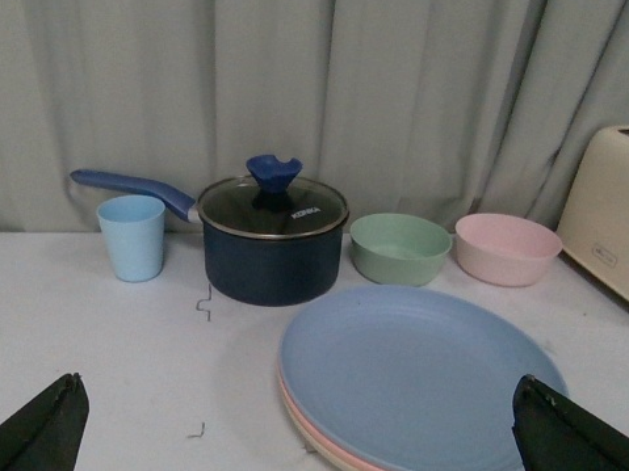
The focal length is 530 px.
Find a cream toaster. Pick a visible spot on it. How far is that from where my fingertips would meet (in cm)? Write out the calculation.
Where the fingertips would meet: at (287, 379), depth ≈ 10.2 cm
Cream toaster: at (611, 222), depth ≈ 59.0 cm
Ahead = object depth - fingertip depth = 59.0 - 10.2 = 48.8 cm
Right of the fingertips ≈ 41.1 cm
Down from the fingertips ≈ -7.5 cm
Straight-line distance = √(ahead² + right² + down²) = √(48.8² + 41.1² + (-7.5)²) = 64.2 cm
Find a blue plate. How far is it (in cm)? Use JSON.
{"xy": [406, 373], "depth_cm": 46.5}
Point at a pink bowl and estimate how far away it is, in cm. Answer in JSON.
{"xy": [523, 240], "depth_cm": 66.3}
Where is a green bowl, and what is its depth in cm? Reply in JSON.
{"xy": [397, 242], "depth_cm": 67.5}
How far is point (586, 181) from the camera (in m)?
0.630
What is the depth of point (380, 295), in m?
0.518
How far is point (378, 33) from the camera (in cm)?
55.6
